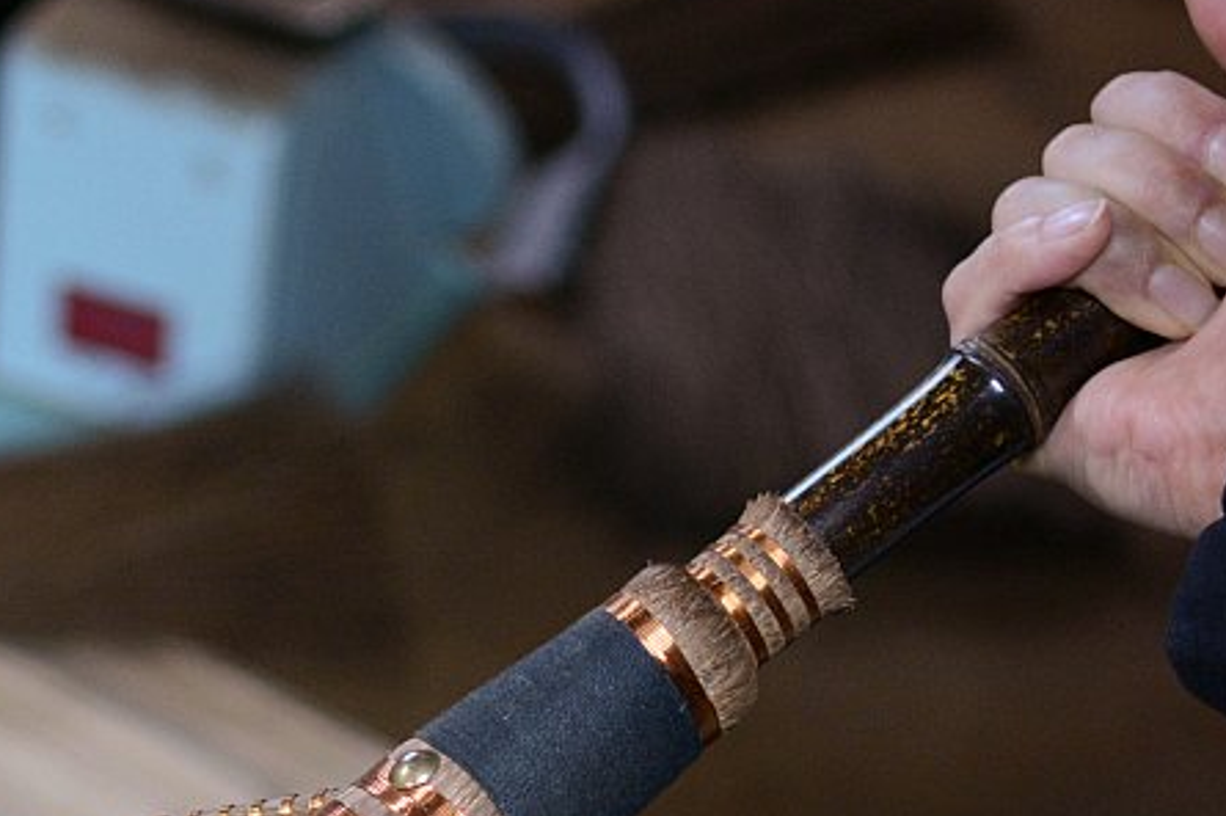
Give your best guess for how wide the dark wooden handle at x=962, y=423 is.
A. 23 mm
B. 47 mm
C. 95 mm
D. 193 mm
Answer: A
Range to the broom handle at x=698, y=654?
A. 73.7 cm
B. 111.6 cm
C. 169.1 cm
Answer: A
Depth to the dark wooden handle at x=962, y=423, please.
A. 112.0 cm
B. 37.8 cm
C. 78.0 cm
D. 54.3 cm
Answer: C
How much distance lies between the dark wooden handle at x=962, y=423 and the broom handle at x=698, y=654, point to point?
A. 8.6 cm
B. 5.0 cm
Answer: A
